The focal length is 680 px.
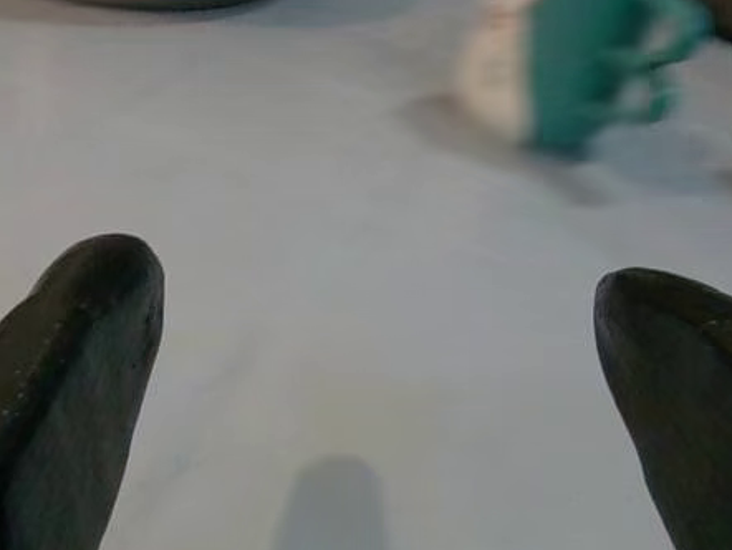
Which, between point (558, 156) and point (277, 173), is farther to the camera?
point (558, 156)

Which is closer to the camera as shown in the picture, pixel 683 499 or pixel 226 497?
pixel 683 499

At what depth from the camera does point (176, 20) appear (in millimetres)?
375

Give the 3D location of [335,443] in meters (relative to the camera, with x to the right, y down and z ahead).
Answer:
(-0.007, 0.039, 0.159)

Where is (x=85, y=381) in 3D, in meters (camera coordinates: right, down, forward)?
(-0.030, 0.011, 0.071)

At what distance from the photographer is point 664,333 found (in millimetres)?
84

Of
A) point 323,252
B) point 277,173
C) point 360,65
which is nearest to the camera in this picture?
point 323,252

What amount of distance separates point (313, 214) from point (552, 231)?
3.47 inches

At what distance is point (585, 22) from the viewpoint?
248 mm

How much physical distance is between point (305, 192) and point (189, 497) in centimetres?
13.0

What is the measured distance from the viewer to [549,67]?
0.261 meters

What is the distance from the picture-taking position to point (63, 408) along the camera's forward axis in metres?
0.065

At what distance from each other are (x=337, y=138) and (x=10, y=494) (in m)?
0.239

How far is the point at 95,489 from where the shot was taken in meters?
0.076

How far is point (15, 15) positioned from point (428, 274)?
0.286 m

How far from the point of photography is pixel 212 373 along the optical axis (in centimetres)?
16.9

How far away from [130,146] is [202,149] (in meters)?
0.028

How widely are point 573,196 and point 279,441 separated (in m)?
0.170

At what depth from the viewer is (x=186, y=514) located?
139 millimetres

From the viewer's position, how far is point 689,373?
7.9 cm

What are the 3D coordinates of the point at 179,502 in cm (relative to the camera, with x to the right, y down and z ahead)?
(-3.9, 4.7, 14.0)

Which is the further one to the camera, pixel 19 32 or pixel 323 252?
pixel 19 32

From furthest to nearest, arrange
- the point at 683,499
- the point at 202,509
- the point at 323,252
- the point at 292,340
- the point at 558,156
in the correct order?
the point at 558,156 > the point at 323,252 > the point at 292,340 > the point at 202,509 > the point at 683,499
